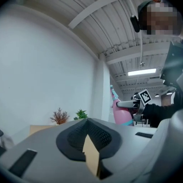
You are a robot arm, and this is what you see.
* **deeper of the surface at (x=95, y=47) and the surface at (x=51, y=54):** surface at (x=95, y=47)
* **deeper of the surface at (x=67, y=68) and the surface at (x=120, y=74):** surface at (x=120, y=74)
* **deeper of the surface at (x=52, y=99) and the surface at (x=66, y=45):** surface at (x=66, y=45)
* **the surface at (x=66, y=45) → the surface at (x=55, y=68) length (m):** 1.0
